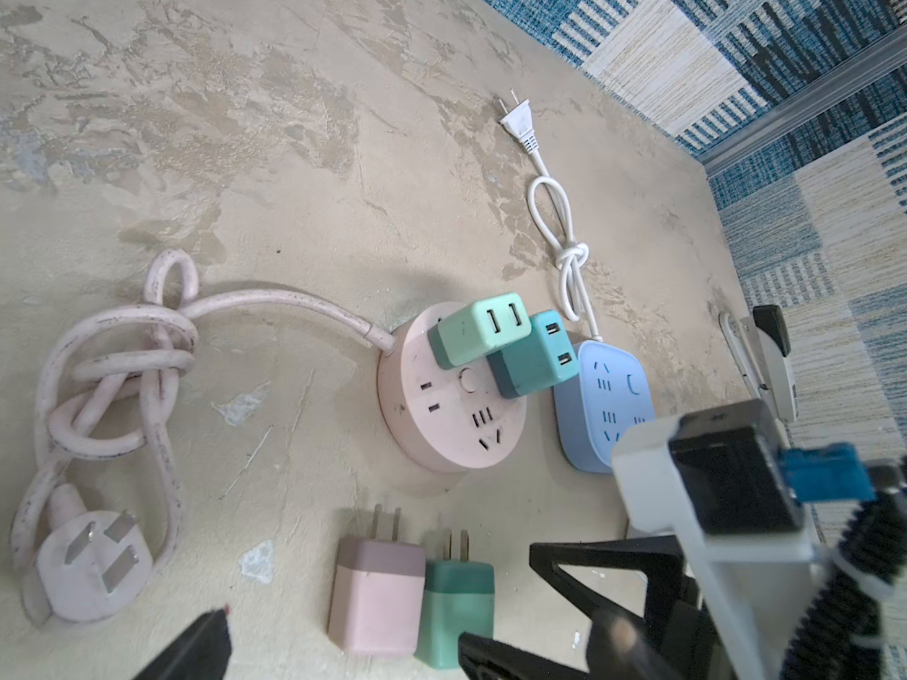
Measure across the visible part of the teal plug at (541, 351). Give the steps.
Physical size ≈ 5.1 cm
Opposite edges: (492, 372), (569, 340)
Apparent size = √((569 − 492)² + (372 − 340)²) = 83 px
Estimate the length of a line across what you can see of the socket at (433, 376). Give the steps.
Physical size ≈ 9.6 cm
Opposite edges: (401, 325), (488, 465)
Apparent size = √((488 − 401)² + (465 − 325)²) = 165 px
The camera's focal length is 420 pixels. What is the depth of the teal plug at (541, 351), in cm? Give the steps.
Distance from the camera = focal length × physical size / apparent size = 420 × 5.1 / 83 = 25.8 cm
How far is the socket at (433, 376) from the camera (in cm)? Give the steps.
Distance from the camera = focal length × physical size / apparent size = 420 × 9.6 / 165 = 24.4 cm
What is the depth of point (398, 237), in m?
0.30
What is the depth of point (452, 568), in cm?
22.3
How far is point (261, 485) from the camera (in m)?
0.21
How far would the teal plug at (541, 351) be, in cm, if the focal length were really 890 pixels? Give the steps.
Distance from the camera = focal length × physical size / apparent size = 890 × 5.1 / 83 = 54.7 cm
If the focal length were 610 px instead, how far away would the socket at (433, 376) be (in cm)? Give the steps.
Distance from the camera = focal length × physical size / apparent size = 610 × 9.6 / 165 = 35.5 cm
